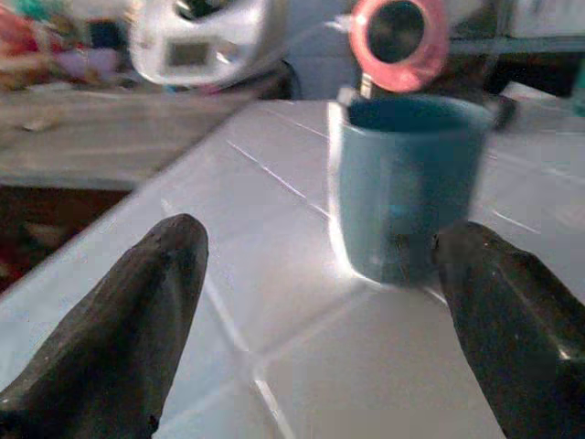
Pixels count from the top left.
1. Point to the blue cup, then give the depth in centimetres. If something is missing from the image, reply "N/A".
404,187, 16.4 centimetres
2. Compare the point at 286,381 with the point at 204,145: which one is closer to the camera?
The point at 286,381
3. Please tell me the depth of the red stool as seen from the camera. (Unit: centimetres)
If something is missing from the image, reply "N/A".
N/A
